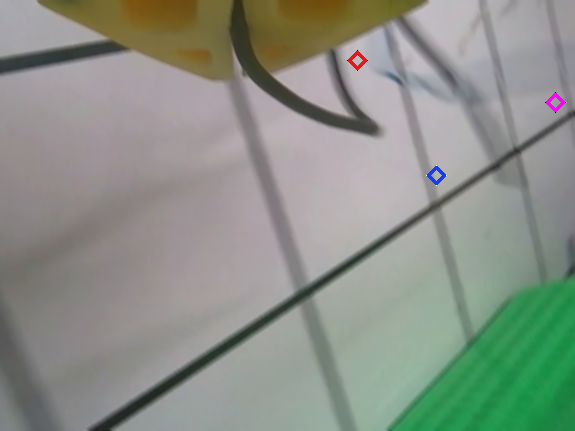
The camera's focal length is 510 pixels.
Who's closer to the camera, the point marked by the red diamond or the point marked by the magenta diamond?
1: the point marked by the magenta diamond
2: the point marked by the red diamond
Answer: 2
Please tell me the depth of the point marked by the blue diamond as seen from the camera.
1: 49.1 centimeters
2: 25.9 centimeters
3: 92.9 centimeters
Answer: 2
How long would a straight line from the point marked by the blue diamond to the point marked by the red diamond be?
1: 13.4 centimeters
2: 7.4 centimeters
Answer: 2
